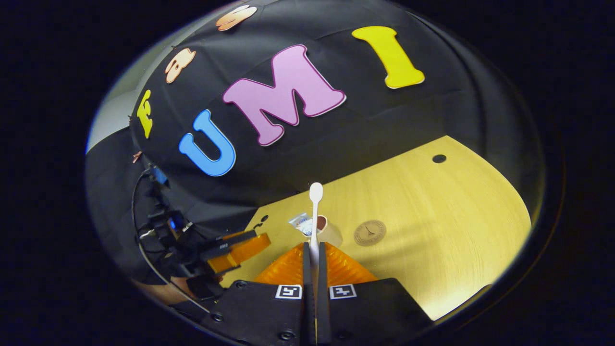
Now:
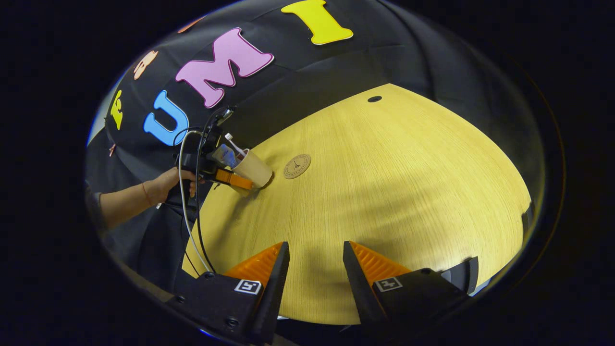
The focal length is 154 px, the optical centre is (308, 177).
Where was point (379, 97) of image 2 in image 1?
[443, 156]
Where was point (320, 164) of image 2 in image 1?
[398, 237]
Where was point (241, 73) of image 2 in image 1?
[307, 111]
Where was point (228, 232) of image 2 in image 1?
hidden
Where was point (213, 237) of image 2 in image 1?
hidden
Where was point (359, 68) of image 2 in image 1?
[423, 120]
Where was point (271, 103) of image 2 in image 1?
[334, 150]
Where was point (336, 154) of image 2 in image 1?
[414, 228]
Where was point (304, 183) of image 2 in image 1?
[383, 257]
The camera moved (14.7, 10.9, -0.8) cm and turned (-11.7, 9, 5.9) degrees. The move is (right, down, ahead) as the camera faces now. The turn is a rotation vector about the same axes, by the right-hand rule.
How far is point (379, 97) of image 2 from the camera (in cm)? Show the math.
Same point in image 1: (443, 156)
Lens distortion: too large to triangulate
Estimated depth ≈ 42.9 cm
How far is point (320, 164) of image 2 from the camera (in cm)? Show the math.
Same point in image 1: (398, 237)
Lens distortion: too large to triangulate
Estimated depth ≈ 35.6 cm
